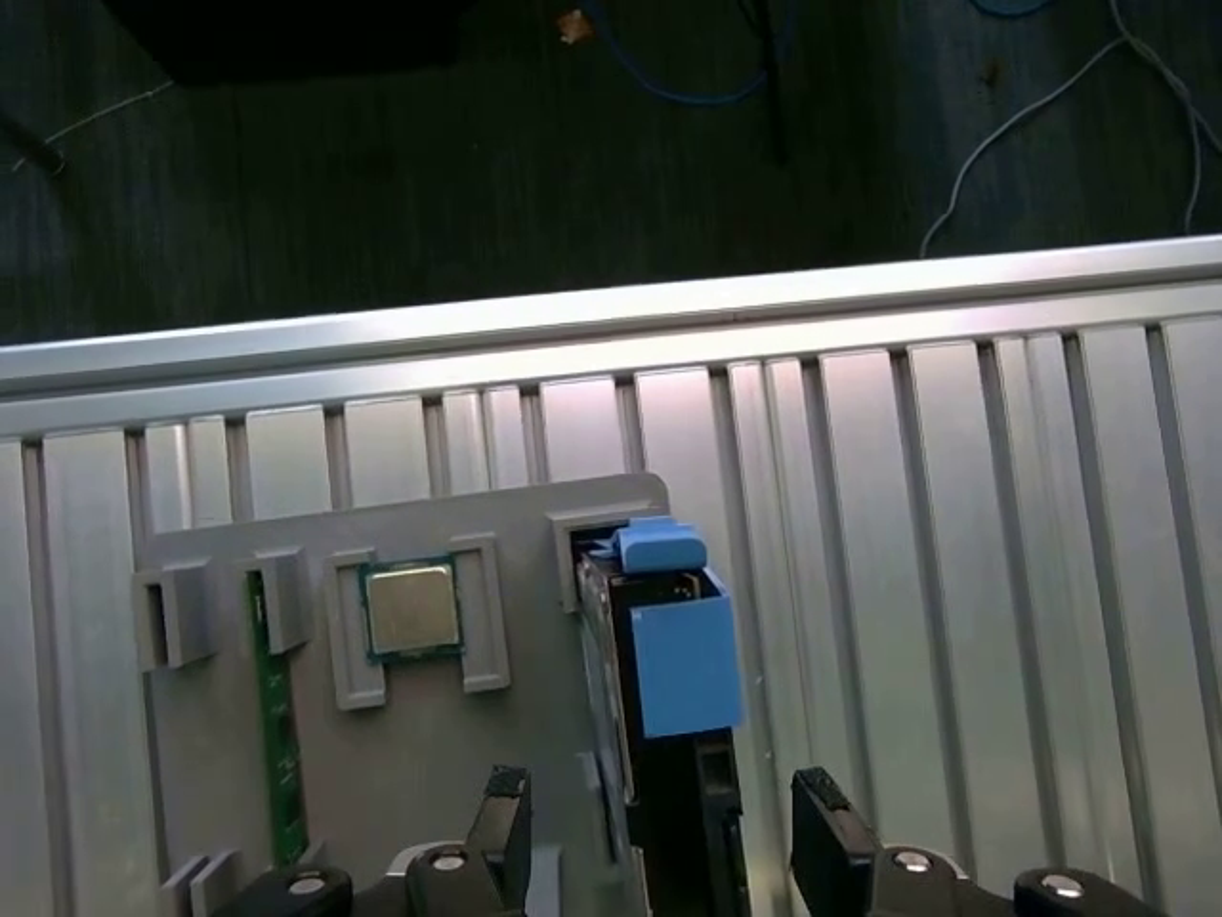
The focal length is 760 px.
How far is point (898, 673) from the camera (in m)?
0.313
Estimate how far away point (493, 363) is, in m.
0.308
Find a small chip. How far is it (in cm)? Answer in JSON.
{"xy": [409, 597], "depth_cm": 28.0}
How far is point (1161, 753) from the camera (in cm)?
31.8
